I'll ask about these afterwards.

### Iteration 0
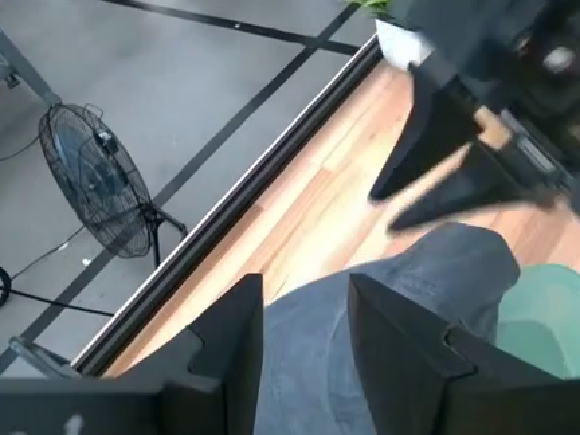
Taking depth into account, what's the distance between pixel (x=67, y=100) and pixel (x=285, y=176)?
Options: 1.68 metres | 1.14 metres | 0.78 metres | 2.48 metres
2.48 metres

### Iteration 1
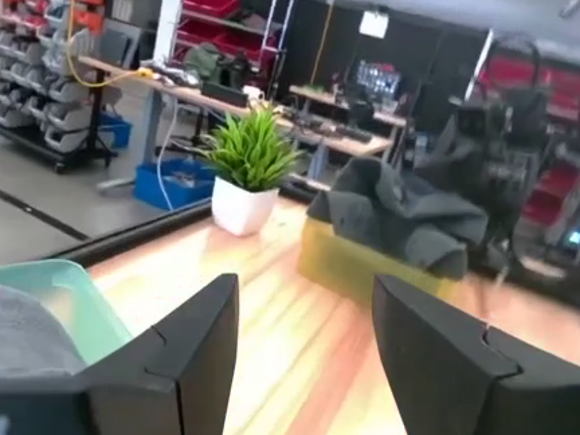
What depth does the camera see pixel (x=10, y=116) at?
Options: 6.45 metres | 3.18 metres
3.18 metres
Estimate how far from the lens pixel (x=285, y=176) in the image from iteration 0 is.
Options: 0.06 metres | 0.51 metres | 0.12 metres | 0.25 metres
0.51 metres
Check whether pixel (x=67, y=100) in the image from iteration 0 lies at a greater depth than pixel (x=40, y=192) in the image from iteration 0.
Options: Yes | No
Yes
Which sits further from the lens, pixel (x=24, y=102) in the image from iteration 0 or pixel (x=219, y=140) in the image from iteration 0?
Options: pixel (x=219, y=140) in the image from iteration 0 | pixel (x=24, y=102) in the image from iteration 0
pixel (x=24, y=102) in the image from iteration 0
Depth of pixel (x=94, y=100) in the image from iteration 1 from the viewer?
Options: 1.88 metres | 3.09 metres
3.09 metres
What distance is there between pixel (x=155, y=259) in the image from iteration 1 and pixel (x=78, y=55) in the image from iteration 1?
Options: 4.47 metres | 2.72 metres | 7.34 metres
2.72 metres
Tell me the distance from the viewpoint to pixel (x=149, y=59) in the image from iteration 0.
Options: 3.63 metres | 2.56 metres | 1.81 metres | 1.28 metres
2.56 metres
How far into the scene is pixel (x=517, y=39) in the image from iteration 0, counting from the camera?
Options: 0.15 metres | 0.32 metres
0.15 metres
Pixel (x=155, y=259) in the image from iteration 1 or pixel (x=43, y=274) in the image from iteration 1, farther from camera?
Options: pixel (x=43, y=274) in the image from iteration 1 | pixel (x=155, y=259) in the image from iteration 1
pixel (x=155, y=259) in the image from iteration 1
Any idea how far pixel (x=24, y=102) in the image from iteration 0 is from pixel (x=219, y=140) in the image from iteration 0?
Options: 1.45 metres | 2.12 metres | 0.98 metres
1.45 metres
